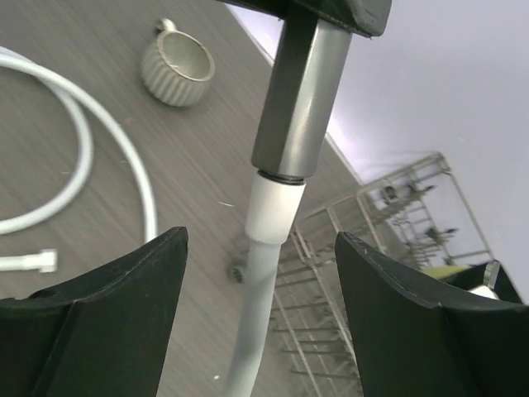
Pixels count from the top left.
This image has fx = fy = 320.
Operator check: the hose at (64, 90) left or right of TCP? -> Left, no doubt.
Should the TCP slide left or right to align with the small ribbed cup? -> left
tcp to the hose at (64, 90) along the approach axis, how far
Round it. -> Looks like 11 in.
